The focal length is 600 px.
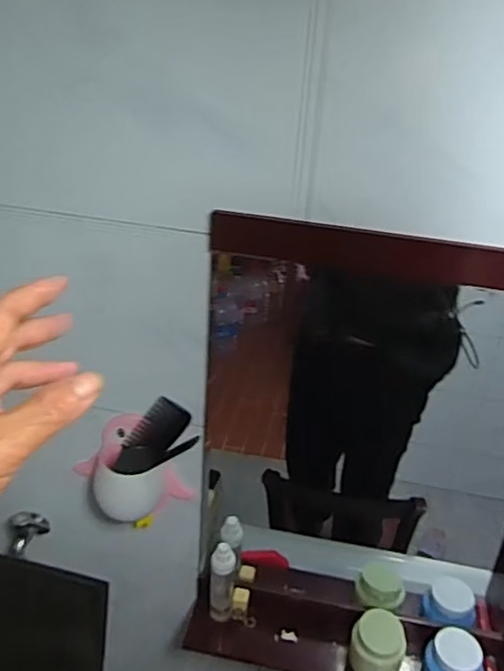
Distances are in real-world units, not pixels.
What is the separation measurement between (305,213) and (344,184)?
5.8 centimetres

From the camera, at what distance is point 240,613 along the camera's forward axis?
104.1cm

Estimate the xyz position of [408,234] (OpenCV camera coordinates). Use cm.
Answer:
(19.3, -12.5, 73.4)

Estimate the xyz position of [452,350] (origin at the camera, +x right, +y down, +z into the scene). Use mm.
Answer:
(487, 36, 1448)

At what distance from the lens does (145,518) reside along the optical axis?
1.002m

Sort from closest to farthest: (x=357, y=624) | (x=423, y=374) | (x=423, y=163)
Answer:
(x=423, y=163) < (x=357, y=624) < (x=423, y=374)

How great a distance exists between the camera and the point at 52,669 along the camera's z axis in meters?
1.158

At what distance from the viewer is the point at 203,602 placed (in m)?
1.070

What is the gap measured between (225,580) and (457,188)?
73.1 cm

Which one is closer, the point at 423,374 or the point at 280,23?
the point at 280,23

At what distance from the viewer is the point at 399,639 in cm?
96.6

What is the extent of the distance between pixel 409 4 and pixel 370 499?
4.880 ft

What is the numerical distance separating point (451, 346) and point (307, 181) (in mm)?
880

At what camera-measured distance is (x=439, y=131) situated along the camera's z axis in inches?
26.85

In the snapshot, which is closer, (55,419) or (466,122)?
(55,419)

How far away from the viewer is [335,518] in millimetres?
1820

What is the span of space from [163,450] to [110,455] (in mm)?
95

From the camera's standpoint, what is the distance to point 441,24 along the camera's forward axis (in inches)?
24.51

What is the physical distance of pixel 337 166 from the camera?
0.701 meters

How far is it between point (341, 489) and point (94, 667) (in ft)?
3.187

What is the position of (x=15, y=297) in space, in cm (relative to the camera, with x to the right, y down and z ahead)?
(-12.1, -2.0, 31.4)

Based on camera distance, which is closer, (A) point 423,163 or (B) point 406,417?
(A) point 423,163

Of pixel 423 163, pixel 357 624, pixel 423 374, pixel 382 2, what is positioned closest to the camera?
pixel 382 2
